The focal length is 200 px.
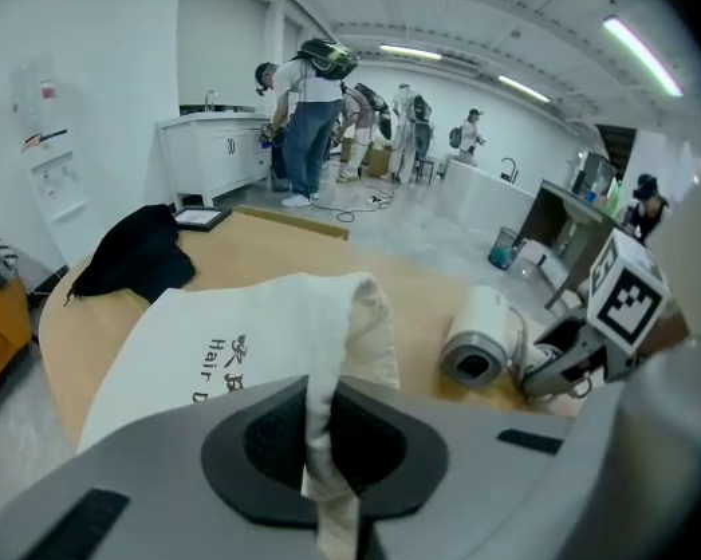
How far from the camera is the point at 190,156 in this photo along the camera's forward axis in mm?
1009

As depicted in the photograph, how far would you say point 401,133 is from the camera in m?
2.676

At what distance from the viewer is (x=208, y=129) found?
38.53 inches

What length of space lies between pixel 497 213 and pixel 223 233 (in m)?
2.411

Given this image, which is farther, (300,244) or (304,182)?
(304,182)

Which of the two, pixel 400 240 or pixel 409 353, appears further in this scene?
pixel 400 240

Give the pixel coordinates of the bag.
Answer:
(252, 331)

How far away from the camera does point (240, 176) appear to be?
1477mm

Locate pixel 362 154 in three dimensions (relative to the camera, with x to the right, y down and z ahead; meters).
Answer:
(0.196, -1.627, 2.412)

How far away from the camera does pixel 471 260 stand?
1.462 m

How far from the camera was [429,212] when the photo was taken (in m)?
2.144

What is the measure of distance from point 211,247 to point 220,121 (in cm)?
145.3

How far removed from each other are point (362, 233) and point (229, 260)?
1.221 metres

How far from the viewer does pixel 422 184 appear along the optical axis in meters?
3.396

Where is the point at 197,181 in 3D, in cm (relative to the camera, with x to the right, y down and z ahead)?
(-108.0, -73.1, 112.6)

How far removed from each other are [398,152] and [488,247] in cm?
207.8

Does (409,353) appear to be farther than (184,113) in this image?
No

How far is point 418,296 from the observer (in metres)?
0.324
